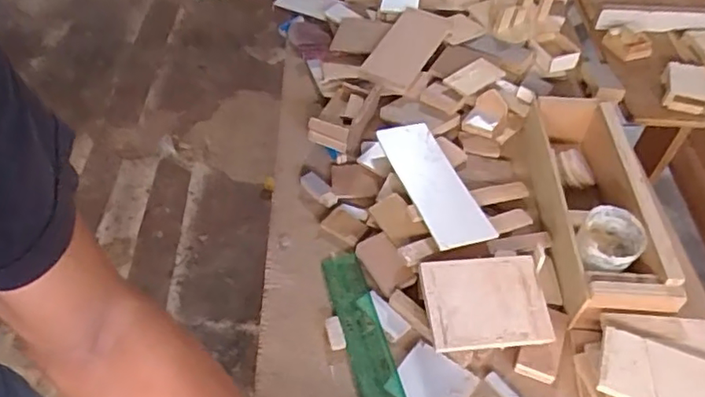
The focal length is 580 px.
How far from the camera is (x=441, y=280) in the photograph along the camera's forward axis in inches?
25.20

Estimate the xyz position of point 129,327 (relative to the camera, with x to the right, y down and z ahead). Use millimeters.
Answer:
(-143, 83, 369)

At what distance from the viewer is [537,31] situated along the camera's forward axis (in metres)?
1.005

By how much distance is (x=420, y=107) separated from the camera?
33.24 inches

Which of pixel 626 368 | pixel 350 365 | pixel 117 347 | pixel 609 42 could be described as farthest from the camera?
pixel 609 42

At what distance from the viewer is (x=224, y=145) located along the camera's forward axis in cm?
191.8

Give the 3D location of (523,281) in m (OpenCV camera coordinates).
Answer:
(0.189, 0.092, 0.642)

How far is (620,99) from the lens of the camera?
2.874 ft

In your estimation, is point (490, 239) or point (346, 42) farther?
point (346, 42)

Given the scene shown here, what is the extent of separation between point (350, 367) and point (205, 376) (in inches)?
10.08

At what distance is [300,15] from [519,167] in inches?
18.14

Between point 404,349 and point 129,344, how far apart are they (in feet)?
1.119

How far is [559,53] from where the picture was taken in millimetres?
919

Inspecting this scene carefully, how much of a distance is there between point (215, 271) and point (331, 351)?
100.7 centimetres

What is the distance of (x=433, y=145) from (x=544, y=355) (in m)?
0.312

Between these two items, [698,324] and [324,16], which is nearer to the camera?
[698,324]

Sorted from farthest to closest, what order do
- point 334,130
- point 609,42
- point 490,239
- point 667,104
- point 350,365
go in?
point 609,42
point 667,104
point 334,130
point 490,239
point 350,365

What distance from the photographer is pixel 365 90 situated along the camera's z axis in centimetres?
85.0

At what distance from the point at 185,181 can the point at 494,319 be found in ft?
4.312

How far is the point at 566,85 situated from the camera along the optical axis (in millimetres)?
922

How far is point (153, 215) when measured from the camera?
1665 mm

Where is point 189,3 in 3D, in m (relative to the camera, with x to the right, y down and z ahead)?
(-0.683, -0.816, 2.389)

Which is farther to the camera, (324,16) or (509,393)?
(324,16)
